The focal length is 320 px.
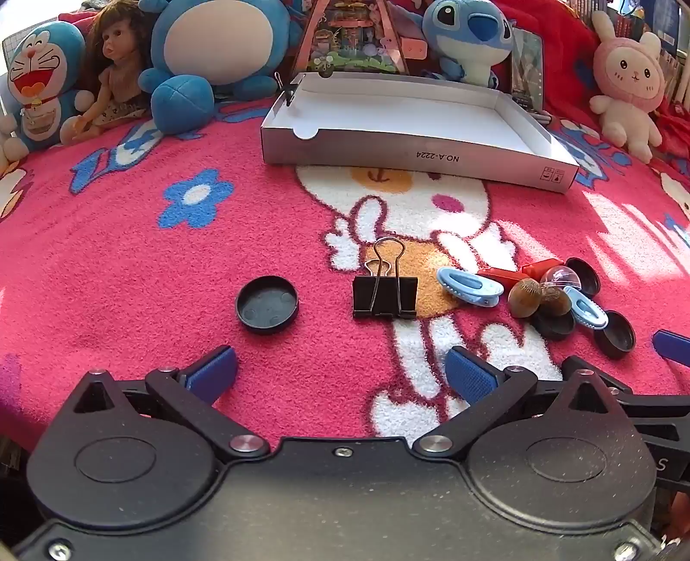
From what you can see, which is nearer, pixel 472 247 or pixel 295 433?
pixel 295 433

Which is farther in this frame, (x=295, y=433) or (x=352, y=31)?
(x=352, y=31)

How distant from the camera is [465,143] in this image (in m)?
0.24

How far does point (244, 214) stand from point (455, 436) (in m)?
0.20

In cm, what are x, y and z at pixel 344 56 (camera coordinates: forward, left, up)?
(39.5, -0.3, 31.4)

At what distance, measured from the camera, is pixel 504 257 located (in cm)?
20.3

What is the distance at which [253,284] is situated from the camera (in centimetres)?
17.3

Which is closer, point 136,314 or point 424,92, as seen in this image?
point 136,314

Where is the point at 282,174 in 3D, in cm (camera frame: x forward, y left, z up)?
(26.0, 5.1, 8.2)

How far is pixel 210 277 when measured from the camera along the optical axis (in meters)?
0.18

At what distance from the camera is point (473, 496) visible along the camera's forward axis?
4.4 centimetres

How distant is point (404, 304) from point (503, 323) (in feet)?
0.20

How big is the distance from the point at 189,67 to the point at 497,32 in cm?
43.3

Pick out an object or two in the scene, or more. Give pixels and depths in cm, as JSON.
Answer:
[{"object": "small binder clip", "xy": [287, 92], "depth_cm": 32.4}, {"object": "triangular picture box", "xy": [349, 39], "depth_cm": 37.8}, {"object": "black cap", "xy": [266, 304], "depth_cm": 16.7}, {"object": "doll", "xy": [114, 64], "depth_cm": 32.9}, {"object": "pink blanket", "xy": [129, 268], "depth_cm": 18.4}, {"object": "black binder clip", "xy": [384, 297], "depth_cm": 16.5}]

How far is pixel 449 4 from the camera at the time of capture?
32.5cm

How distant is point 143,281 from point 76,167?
26.9cm

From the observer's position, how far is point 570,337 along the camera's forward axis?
15.9 centimetres

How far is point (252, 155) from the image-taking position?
0.916 ft
